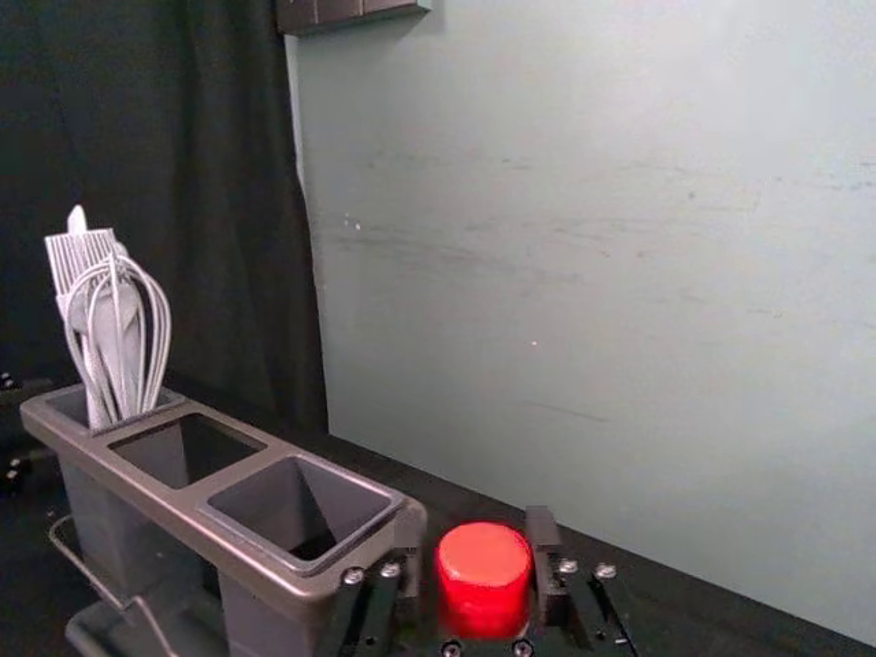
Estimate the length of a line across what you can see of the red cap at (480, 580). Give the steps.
Actual size ≈ 2.7 cm
Endpoints: (440, 580), (527, 580)
Size in pixels = 527 - 440 = 87 px
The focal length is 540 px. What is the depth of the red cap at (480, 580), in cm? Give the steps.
Distance = focal length · actual size / size in pixels = 540 · 2.7 / 87 = 16.8 cm
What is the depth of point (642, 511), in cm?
71.4
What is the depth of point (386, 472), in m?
0.515
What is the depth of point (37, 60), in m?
0.676
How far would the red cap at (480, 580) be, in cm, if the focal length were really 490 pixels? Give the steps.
Distance = focal length · actual size / size in pixels = 490 · 2.7 / 87 = 15.2 cm
